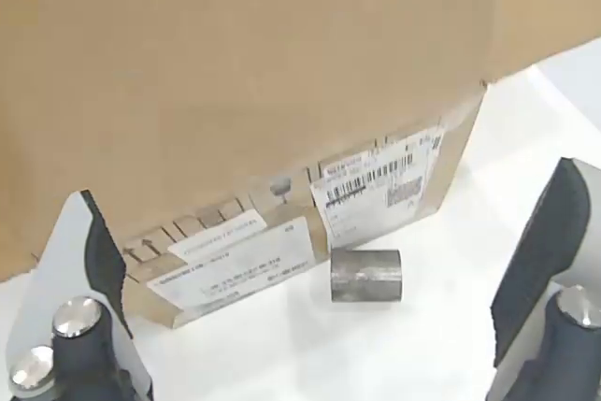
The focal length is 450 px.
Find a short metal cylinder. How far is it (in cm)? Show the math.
Location: (367, 278)
Opposite edges: (330, 275), (402, 275)
Apparent size = 402 - 330 = 72 px
True size ≈ 4.9 cm
Distance from the camera = focal length × true size / apparent size = 450 × 4.9 / 72 = 30.6 cm
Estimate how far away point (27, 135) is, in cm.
16.2
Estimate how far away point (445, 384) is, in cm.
30.6
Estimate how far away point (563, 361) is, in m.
0.070
